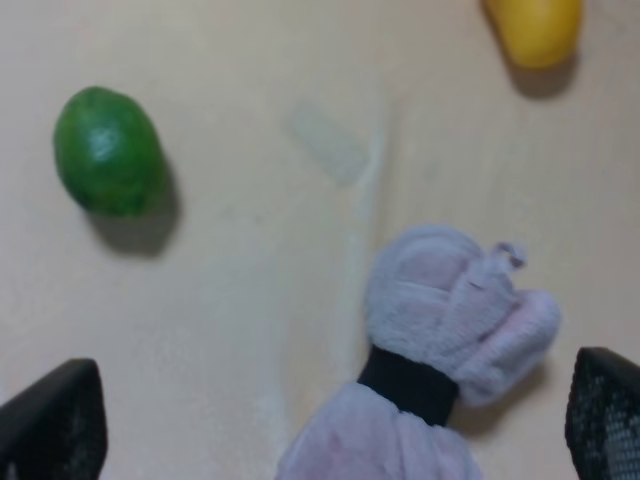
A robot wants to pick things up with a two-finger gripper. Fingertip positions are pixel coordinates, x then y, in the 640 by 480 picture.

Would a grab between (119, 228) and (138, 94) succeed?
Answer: Yes

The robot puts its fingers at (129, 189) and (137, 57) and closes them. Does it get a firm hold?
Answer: No

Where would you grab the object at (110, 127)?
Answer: [[44, 157], [182, 156]]

